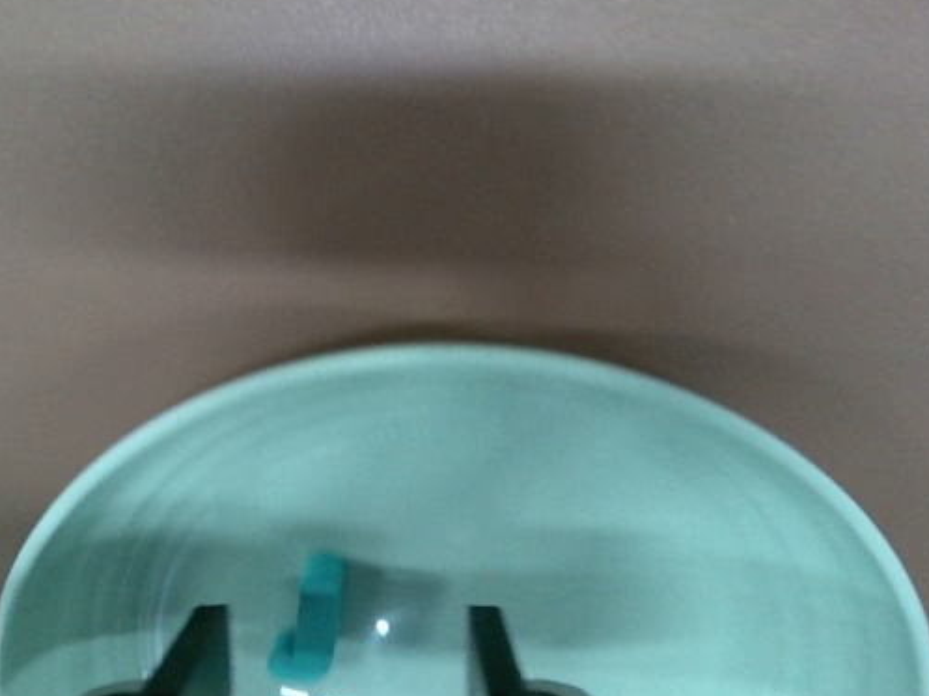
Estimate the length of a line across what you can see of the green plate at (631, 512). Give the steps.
Actual size ≈ 16.6 cm
Edges: (10, 576), (907, 576)
Apparent size = 907 - 10 = 897 px
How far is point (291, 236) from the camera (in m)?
0.137
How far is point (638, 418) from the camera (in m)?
0.135
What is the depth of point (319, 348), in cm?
14.6
